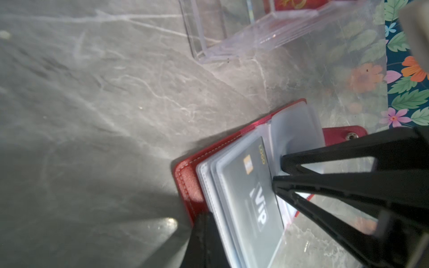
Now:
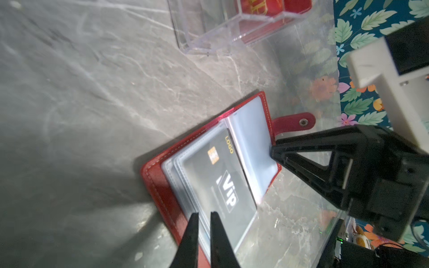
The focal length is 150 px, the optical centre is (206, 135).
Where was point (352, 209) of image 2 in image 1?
moved
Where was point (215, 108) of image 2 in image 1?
[236, 124]
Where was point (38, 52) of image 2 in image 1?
[32, 86]
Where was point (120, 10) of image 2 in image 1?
[124, 22]
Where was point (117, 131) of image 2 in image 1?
[124, 165]
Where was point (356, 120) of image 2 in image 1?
[409, 116]
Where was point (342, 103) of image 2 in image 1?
[389, 95]
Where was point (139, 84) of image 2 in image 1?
[148, 107]
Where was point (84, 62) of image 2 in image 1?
[84, 91]
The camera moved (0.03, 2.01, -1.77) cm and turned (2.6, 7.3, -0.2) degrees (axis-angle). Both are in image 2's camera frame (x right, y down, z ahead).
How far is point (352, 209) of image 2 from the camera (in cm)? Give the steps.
Match in image 1: it moved, so can't triangulate
Depth by eye ≈ 12.6 cm
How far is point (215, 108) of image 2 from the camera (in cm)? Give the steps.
Match in image 1: (236, 124)
Lens distortion: small
With the camera's turn undone = (236, 124) rotated by (-2.6, -7.3, 0.2) degrees = (216, 131)
Disparity in y = 131 - 108 = 23 px
Pixels from centre = 131 - 135 = -4 px
Depth = (focal length * move down - pixels from centre * move ahead) / disparity = (150 * 2.01 - (-4) * (-1.77)) / 23 = (301.5 - 7.08) / 23 = 294.42 / 23 = 12.8 cm
